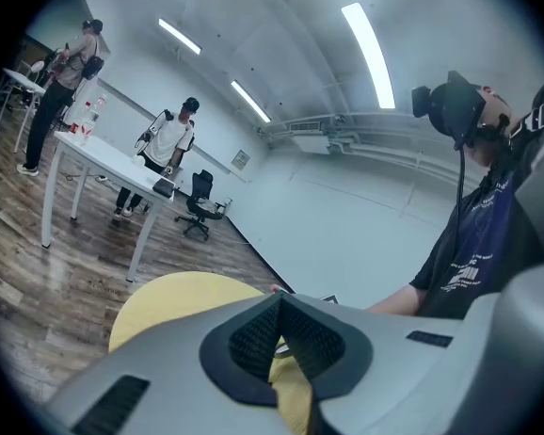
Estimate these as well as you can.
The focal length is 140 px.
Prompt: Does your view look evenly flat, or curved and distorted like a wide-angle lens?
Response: Curved, with wide-angle distortion

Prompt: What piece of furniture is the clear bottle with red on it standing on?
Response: A white table

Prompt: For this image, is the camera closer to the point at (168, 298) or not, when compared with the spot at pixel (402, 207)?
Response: Yep

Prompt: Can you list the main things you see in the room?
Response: People, white tables, a black office chair, ceiling lights, a yellow round surface

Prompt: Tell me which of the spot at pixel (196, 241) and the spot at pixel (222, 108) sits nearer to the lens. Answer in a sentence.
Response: The spot at pixel (196, 241) is closer.

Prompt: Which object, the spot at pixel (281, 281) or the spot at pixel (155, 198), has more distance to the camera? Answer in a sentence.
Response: The spot at pixel (281, 281) is further away.

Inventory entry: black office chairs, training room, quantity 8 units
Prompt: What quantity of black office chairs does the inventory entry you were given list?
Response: The entry lists 8 units.

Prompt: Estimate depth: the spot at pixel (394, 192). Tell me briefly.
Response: Roughly 2.07 m from the viewpoint.

